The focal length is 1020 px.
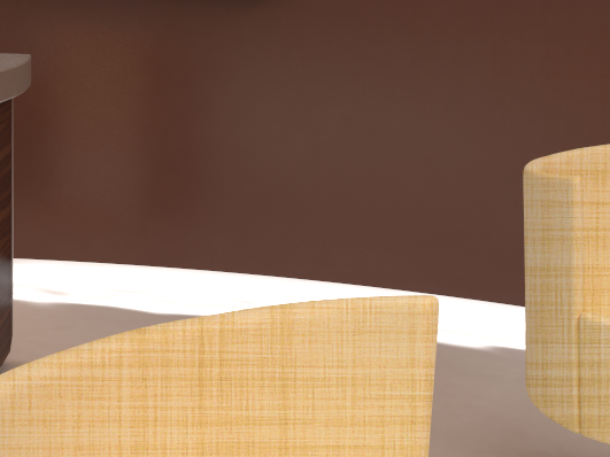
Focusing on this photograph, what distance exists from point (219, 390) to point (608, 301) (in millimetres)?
1896

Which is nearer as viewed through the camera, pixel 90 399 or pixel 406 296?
pixel 90 399

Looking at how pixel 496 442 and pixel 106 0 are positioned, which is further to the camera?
pixel 106 0

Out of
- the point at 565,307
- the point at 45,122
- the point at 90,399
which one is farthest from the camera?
the point at 45,122

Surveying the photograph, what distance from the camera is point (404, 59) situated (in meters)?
4.25

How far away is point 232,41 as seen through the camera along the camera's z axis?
4.39 metres

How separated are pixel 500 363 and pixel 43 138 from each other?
2200 mm

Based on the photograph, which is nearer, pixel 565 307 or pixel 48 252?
pixel 565 307

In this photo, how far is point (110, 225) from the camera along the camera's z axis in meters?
4.65

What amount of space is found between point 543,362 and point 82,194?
8.52 ft

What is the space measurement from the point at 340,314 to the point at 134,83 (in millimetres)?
3195

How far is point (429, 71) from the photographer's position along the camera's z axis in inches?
167

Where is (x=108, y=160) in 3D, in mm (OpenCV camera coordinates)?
(-860, -304, 4578)

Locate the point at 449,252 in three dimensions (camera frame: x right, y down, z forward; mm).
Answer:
(626, 103, 4388)

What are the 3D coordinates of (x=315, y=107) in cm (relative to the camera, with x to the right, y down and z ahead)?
(4, -52, 439)

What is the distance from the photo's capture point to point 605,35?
13.0 feet

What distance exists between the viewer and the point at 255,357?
4.80ft

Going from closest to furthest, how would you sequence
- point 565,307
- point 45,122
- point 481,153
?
point 565,307
point 481,153
point 45,122

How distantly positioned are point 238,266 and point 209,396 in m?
3.19

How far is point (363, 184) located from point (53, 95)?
4.60 feet

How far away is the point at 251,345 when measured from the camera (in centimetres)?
146

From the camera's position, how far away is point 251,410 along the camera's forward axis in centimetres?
147

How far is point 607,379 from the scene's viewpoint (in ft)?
8.14
